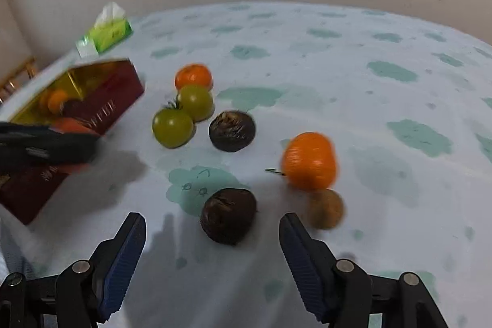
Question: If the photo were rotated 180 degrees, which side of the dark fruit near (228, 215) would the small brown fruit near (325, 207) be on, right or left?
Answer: left

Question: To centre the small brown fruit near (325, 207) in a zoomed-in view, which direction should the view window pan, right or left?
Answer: right

